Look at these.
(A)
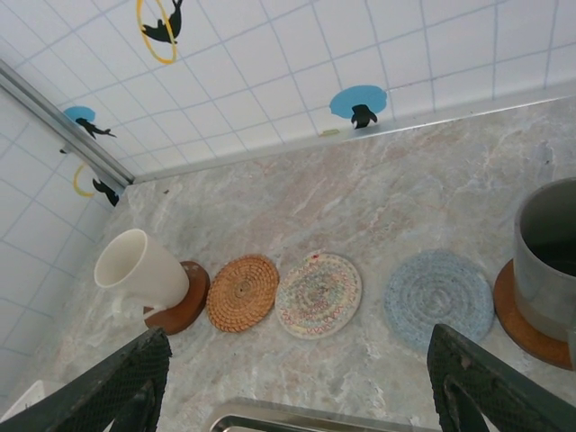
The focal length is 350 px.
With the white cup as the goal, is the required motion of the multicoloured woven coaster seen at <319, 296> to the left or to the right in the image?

left

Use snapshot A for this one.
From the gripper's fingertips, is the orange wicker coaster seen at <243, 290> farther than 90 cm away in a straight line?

no

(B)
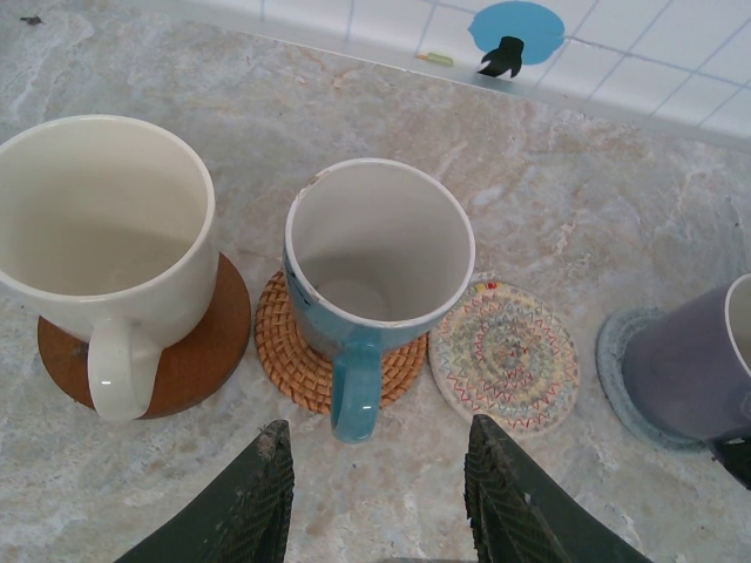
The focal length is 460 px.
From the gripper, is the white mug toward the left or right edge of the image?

left

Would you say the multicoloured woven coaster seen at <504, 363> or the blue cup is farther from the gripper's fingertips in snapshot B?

multicoloured woven coaster

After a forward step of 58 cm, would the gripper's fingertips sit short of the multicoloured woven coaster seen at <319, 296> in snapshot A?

no

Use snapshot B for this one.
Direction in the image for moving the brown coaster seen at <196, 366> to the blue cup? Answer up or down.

up

